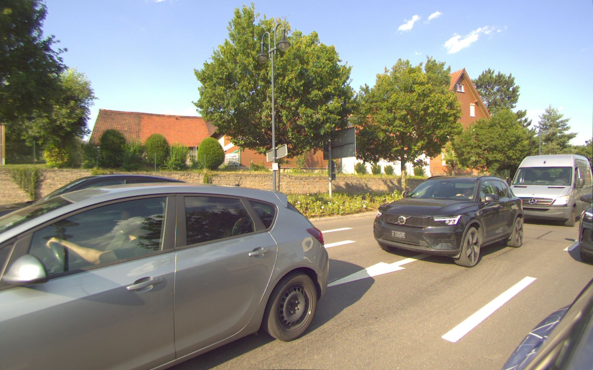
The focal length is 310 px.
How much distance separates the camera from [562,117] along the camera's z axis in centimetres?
4204

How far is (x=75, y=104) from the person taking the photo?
19.7 m

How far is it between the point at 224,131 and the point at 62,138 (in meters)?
13.4

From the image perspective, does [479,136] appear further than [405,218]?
Yes

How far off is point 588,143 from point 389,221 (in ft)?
162

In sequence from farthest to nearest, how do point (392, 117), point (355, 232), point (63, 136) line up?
1. point (63, 136)
2. point (392, 117)
3. point (355, 232)

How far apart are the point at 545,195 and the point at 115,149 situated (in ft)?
75.8

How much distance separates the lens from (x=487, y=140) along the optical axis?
23.3 m

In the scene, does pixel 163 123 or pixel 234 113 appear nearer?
pixel 234 113

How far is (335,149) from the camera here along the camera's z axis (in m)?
15.9

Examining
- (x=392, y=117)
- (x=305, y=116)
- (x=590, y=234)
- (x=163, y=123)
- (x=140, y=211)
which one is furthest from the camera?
(x=163, y=123)

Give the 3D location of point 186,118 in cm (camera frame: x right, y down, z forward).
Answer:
(-1519, -871, 4384)

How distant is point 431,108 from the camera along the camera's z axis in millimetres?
16870

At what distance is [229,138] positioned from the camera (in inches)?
633

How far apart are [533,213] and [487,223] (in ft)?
22.4

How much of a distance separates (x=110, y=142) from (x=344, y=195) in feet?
51.8

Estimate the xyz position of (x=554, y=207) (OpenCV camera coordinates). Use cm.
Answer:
(893, 87, 1045)

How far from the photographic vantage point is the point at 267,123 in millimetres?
14837

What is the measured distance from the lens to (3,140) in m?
19.1

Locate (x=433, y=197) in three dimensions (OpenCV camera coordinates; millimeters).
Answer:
(2870, 309, 6257)

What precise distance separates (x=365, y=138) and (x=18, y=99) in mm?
16696

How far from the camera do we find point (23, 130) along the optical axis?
20.6m
